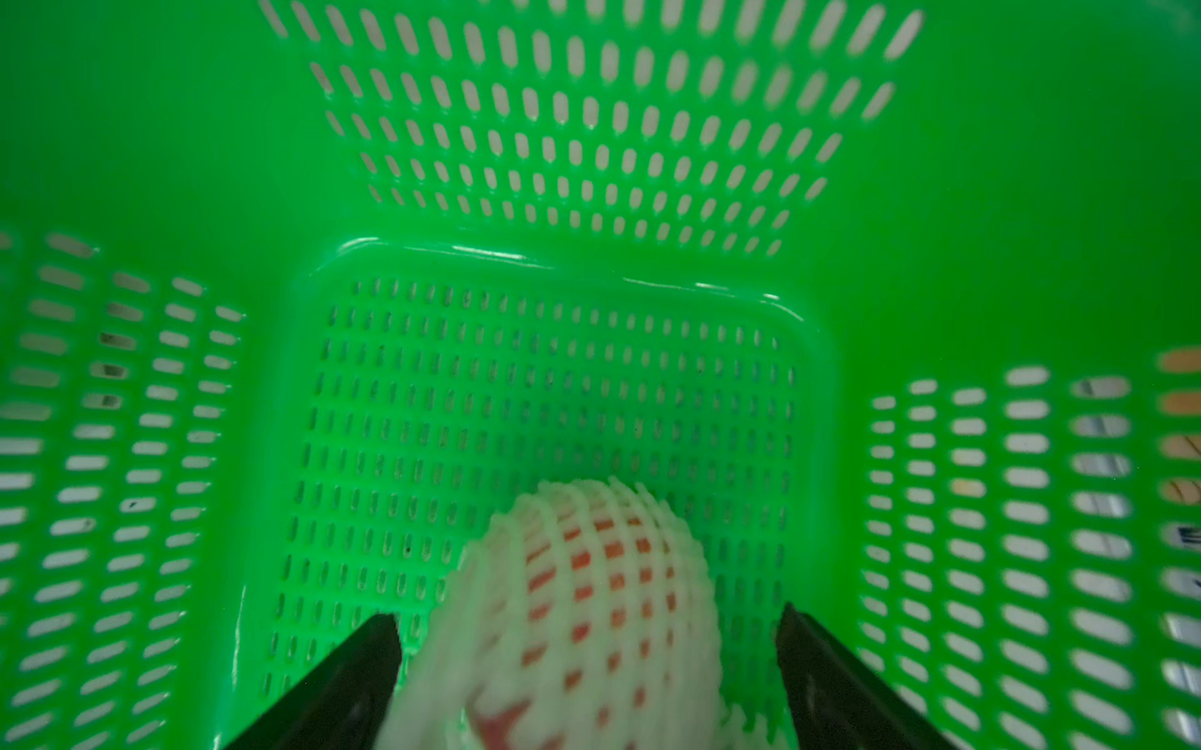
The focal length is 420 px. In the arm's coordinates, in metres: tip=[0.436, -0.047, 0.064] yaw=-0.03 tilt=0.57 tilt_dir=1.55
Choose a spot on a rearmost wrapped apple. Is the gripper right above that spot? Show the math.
Rearmost wrapped apple: at (584, 572)
Going straight down, the gripper lands at: (592, 631)
Offset right in the image ≈ -0.002 m
Offset up in the image ≈ 0.011 m
Image right, in the arm's axes = (cos(yaw), sin(yaw)) = (cos(-0.03), sin(-0.03)) = (1.000, -0.030)
Image up, in the arm's axes = (-sin(yaw), cos(yaw)) = (0.030, 1.000)
Move = offset right * image right + offset up * image up = -0.002 * (1.000, -0.030) + 0.011 * (0.030, 1.000) = (-0.002, 0.011) m
Goal = tip + move = (0.436, -0.047) + (-0.002, 0.011) = (0.434, -0.036) m
Distance to move = sqrt((-0.002)^2 + 0.011^2) = 0.011 m
Lined up (within 0.02 m)? 0.011 < 0.02, so yes
